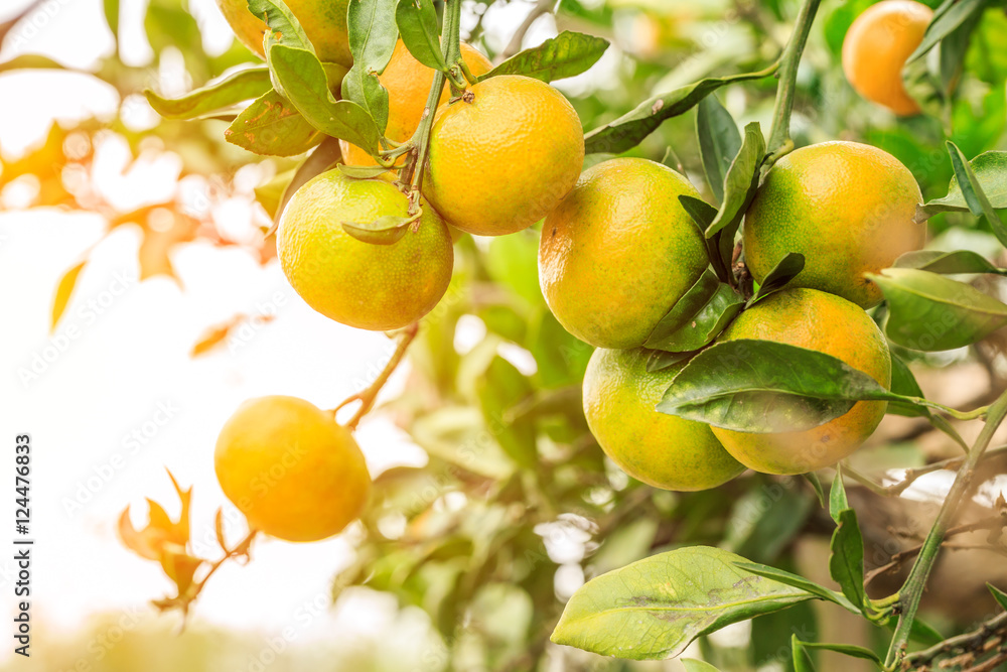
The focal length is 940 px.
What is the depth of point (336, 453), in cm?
41.1
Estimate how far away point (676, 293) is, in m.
0.325
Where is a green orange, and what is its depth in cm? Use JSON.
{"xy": [619, 251], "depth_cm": 31.9}
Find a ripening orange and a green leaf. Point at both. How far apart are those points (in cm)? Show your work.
Ripening orange: at (504, 155), depth: about 29.4 cm
Green leaf: at (667, 602), depth: about 33.4 cm
Gap in the image plane: about 16.2 cm
Depth gap = 33.4 - 29.4 = 4.0 cm
Distance = sqrt(gap in the image plane^2 + depth gap^2) = sqrt(16.2^2 + 4.0^2) = 16.7 cm
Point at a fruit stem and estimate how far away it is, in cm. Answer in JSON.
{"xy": [381, 378], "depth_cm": 41.3}
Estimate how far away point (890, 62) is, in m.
0.526
